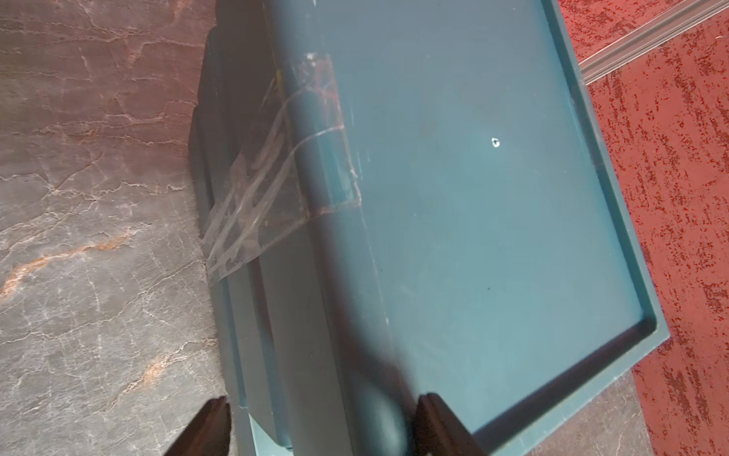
Operator: Find which of the spot at pixel (83, 77) and the spot at pixel (600, 209) lies farther from the camera.
A) the spot at pixel (83, 77)
B) the spot at pixel (600, 209)
Robot: A)
Operator: Would the spot at pixel (368, 170) be more than 80mm from the camera in this shot?
A) Yes
B) No
Robot: A)
Operator: 160mm — is the spot at pixel (131, 435) closer than that to the camera?
A) Yes
B) No
Robot: B)
Operator: For the spot at pixel (111, 58) and the spot at pixel (445, 36), whose distance to the camera is larger?
A) the spot at pixel (445, 36)
B) the spot at pixel (111, 58)
Robot: B)
Operator: From this vantage point, how far off is the spot at pixel (703, 165)?
A) 1019mm
B) 599mm
Robot: B)
